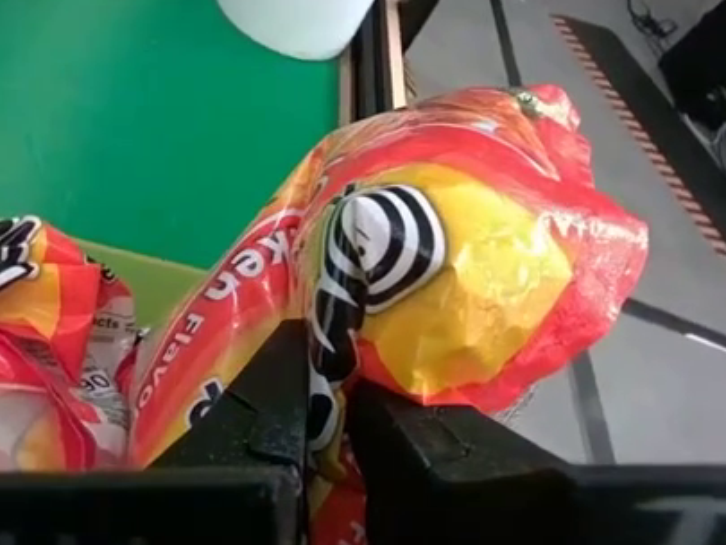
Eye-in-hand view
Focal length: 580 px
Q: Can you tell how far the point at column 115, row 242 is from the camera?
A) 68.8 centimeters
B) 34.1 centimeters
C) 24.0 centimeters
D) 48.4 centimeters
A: C
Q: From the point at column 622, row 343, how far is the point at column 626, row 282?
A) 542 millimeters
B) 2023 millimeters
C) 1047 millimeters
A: B
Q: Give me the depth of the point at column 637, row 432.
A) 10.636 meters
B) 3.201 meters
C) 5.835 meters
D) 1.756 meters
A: D
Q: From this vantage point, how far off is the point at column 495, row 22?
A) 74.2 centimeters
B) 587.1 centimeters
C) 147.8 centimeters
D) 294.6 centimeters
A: D
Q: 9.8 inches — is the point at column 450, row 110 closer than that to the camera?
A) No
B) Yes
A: B
